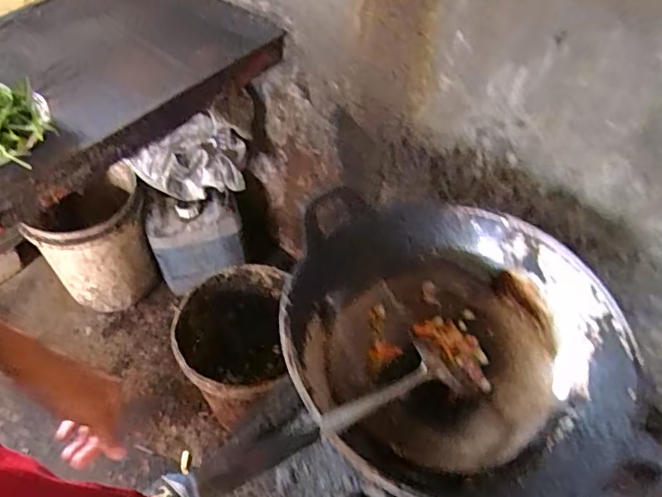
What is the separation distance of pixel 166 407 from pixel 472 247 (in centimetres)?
100.8

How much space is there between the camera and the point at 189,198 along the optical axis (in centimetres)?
142.8

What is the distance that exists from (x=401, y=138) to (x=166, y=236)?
0.71 m

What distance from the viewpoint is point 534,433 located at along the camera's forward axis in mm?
712

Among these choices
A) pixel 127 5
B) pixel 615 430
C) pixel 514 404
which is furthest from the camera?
pixel 127 5

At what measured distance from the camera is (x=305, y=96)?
1.28m

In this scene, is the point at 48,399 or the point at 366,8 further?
the point at 366,8

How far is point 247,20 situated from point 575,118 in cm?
77.6

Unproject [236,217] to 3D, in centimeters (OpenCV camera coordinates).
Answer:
(-27.7, -8.9, 155.7)

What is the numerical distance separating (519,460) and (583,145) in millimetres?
497

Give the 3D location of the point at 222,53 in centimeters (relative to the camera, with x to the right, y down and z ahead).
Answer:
(-23.0, -41.1, 114.3)

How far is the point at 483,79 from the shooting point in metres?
0.91

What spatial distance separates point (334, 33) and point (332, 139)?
257 mm

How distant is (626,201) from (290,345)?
607 mm

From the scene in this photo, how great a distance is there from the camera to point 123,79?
3.590ft

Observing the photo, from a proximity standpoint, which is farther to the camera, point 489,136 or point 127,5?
point 127,5

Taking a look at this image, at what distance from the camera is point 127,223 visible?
1.42m

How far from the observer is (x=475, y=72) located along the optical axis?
908mm

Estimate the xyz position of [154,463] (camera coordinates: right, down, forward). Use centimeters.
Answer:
(-46.6, 56.8, 137.6)

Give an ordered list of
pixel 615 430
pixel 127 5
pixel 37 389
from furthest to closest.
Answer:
pixel 127 5
pixel 615 430
pixel 37 389

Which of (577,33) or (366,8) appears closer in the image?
(577,33)

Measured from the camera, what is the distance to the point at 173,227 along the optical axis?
148.2 cm

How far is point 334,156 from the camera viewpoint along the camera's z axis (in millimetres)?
1337
